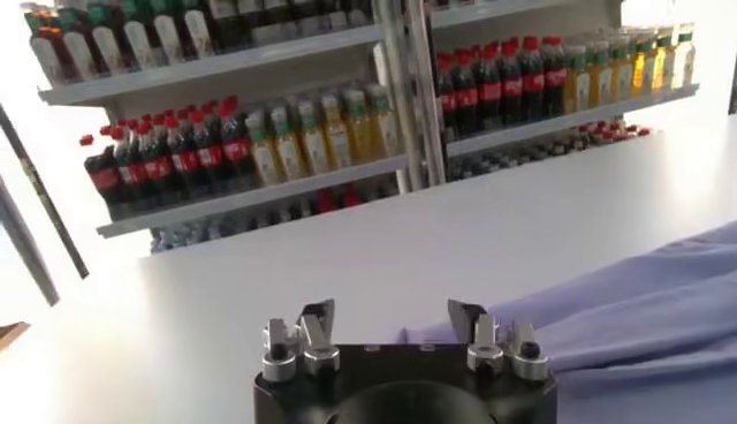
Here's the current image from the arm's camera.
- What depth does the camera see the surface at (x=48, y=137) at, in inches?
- approx. 58.6 in
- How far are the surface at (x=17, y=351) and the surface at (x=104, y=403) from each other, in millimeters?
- approx. 177 mm
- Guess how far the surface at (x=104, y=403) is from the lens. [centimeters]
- approx. 29.8 cm
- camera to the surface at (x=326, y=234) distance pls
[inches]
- approx. 20.4 in
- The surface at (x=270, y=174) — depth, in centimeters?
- approx. 107.8 cm
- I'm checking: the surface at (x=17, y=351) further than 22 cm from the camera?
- yes
